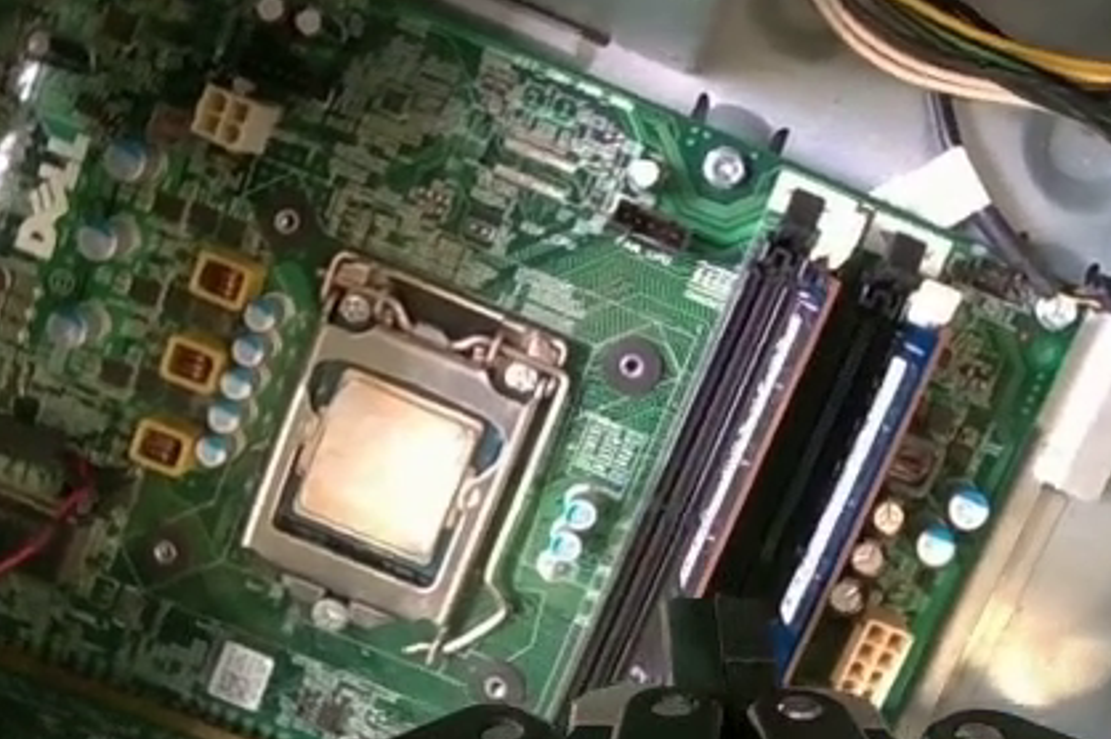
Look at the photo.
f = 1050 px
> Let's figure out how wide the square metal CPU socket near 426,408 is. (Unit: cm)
5.1 centimetres
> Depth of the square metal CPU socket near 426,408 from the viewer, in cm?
21.0 centimetres
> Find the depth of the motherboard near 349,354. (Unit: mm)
210 millimetres
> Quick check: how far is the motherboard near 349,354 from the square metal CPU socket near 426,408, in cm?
1.9 centimetres
